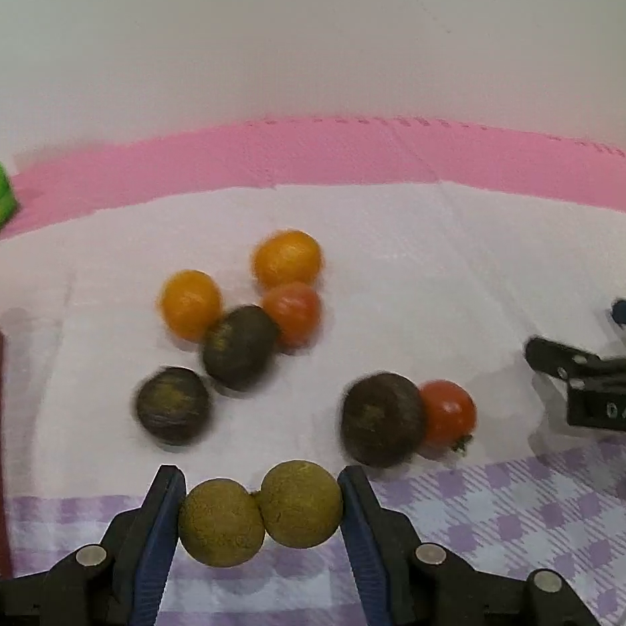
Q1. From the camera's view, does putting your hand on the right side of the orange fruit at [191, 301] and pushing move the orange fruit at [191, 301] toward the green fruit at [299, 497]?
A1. no

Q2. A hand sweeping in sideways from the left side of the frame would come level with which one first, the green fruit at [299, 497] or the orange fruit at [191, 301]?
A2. the orange fruit

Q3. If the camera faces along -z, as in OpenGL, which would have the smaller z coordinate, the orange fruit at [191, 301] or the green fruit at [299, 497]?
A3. the orange fruit

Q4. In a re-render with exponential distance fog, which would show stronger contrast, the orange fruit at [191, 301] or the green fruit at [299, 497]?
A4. the green fruit

